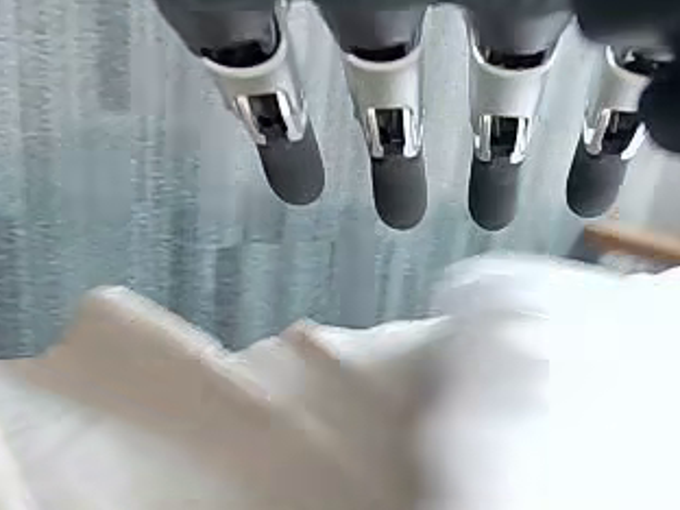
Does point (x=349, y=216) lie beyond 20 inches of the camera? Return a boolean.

True

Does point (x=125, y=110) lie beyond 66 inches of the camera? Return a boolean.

False

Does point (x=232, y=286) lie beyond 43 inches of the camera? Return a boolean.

False

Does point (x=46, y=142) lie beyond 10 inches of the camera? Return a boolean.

True

